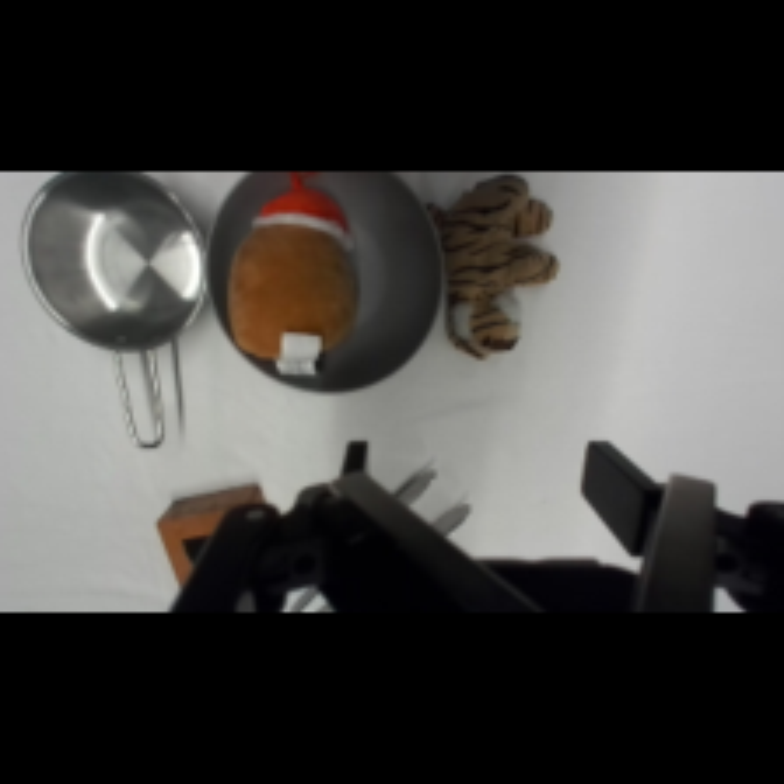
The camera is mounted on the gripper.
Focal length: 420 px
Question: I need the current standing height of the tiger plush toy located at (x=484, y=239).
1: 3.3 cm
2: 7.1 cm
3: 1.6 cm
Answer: 2

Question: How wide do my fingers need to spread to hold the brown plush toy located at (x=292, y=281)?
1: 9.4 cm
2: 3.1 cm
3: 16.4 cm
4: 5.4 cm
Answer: 1

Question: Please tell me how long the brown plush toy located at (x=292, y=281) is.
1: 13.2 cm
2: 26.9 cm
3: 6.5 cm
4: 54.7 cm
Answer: 1

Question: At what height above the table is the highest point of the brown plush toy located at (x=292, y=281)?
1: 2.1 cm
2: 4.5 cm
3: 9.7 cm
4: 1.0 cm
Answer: 3

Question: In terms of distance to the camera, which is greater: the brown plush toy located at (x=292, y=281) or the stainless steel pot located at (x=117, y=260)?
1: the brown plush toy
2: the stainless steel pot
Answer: 2

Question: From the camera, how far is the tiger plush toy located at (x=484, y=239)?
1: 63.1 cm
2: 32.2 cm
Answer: 2

